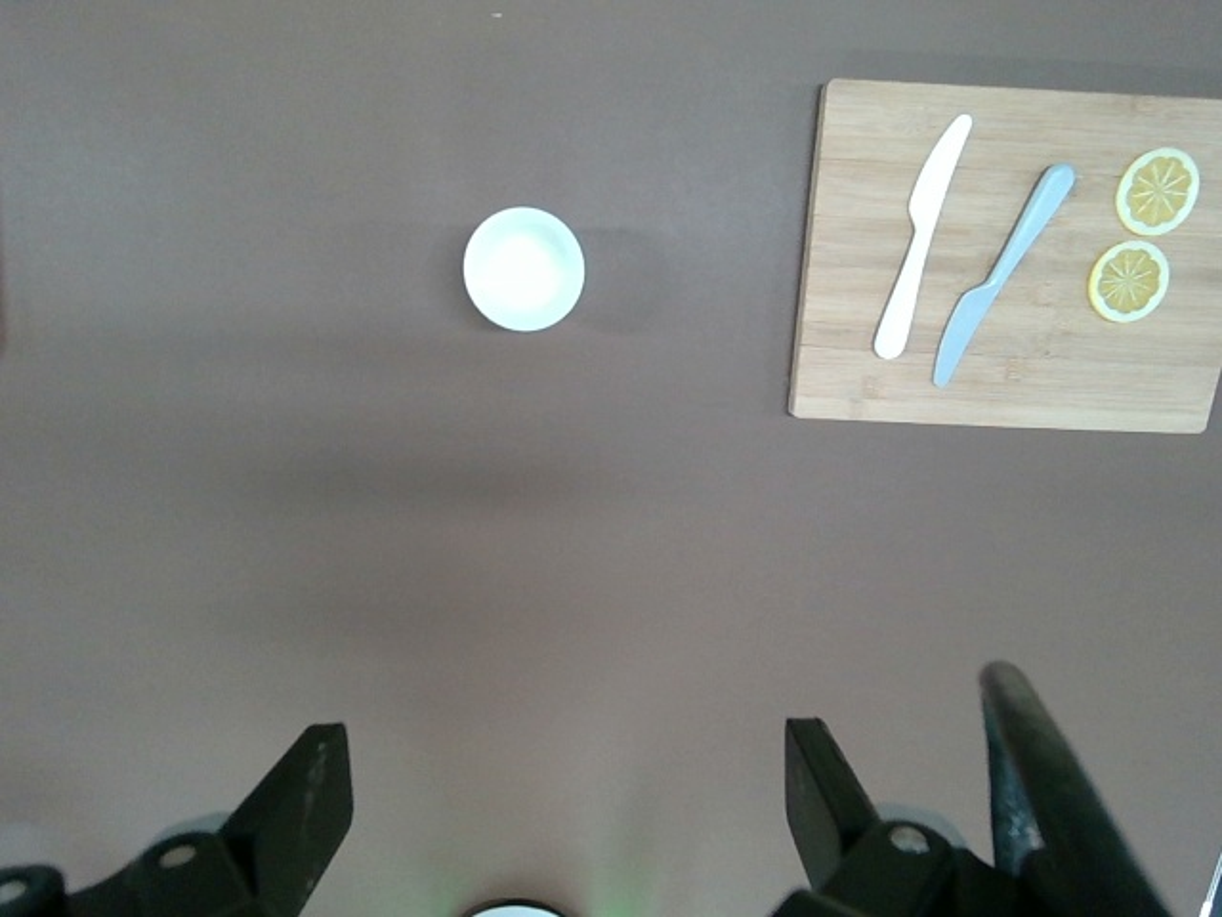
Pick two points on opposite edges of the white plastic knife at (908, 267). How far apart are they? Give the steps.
True span: about 16.8 cm
Edge pixels: (882, 357), (953, 121)
Apparent span = sqrt((953 - 882)^2 + (357 - 121)^2) = 246 px
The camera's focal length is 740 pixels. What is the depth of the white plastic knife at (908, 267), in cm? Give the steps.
Depth = focal length * true span / apparent span = 740 * 16.8 / 246 = 50.5 cm
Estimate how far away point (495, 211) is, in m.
0.533
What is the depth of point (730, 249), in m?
0.543
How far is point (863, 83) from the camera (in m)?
0.503
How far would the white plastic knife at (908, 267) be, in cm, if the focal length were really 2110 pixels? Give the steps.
Depth = focal length * true span / apparent span = 2110 * 16.8 / 246 = 144.1 cm
